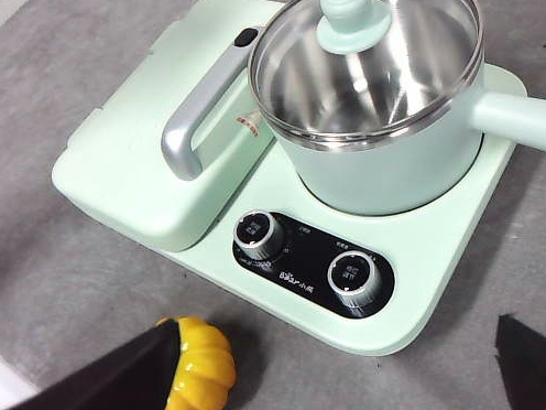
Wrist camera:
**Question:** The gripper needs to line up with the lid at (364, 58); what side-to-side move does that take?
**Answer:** Right 1.6 cm.

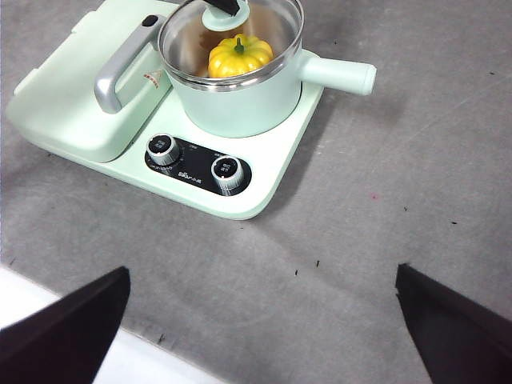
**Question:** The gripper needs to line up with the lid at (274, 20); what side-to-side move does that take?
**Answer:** Right 1.4 cm.

